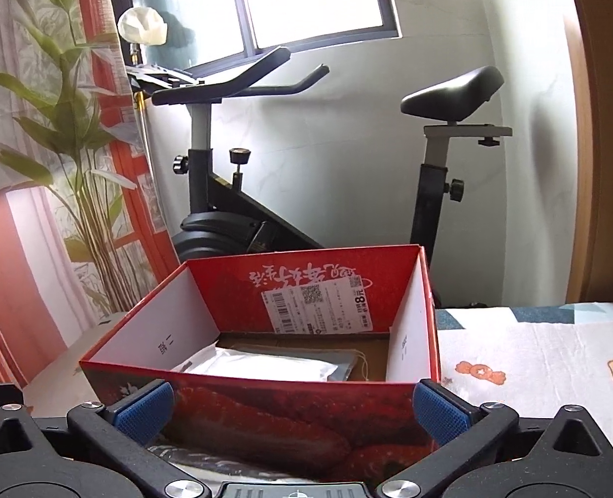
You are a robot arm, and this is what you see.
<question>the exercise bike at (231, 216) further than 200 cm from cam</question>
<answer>no</answer>
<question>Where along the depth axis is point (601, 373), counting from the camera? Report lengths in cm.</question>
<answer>30.6 cm</answer>
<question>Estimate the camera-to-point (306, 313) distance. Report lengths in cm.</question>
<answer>46.2 cm</answer>
